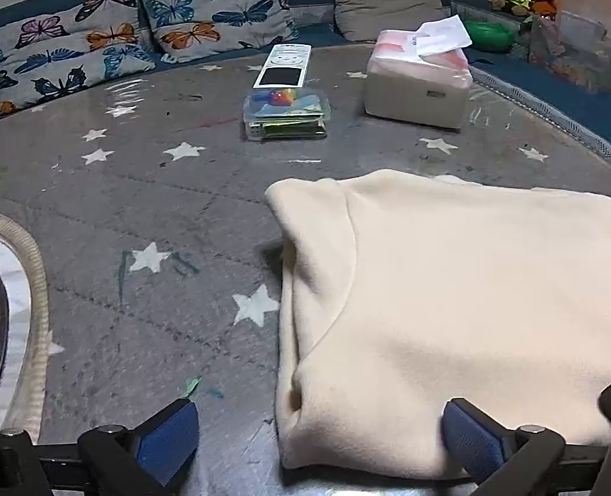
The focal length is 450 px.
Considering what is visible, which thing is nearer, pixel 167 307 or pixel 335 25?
pixel 167 307

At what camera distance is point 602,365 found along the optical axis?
0.154m

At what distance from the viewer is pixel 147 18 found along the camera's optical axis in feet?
5.192

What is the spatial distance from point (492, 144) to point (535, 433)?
313 mm

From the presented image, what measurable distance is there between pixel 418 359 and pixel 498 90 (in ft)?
5.137

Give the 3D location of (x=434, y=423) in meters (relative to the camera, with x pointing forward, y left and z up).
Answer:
(0.141, -0.044, -0.059)

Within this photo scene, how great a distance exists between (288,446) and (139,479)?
0.234 feet

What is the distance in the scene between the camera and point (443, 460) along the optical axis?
13.6 centimetres

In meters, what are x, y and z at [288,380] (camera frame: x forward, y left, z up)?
(0.165, 0.007, -0.050)

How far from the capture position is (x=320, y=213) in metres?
0.210

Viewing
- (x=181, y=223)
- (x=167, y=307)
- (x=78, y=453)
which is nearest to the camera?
(x=78, y=453)

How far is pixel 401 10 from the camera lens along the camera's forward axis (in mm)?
1938

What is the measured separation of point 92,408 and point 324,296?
0.106 metres

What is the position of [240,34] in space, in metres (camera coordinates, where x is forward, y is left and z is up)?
(1.703, 0.270, 0.880)

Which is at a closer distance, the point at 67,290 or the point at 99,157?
the point at 67,290

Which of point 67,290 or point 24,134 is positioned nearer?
point 67,290

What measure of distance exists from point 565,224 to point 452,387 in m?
0.142

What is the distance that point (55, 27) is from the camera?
140.2cm

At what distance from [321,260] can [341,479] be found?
8.7 cm

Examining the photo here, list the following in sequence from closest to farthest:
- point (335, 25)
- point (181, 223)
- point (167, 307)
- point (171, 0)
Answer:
1. point (167, 307)
2. point (181, 223)
3. point (171, 0)
4. point (335, 25)

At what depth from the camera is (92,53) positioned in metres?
1.432

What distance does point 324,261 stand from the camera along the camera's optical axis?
185mm

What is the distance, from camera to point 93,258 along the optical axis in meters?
0.232
